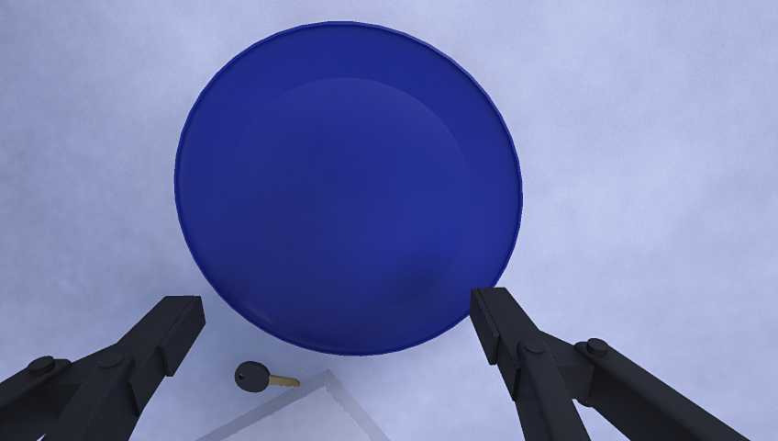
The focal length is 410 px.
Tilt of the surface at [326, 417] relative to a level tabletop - 0°
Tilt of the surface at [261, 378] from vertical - 90°
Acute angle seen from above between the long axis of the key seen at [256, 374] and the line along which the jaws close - 11°
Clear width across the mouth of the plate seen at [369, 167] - 6.6 inches
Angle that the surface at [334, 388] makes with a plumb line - 0°
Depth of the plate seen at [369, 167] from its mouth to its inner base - 0.4 inches
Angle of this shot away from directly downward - 20°
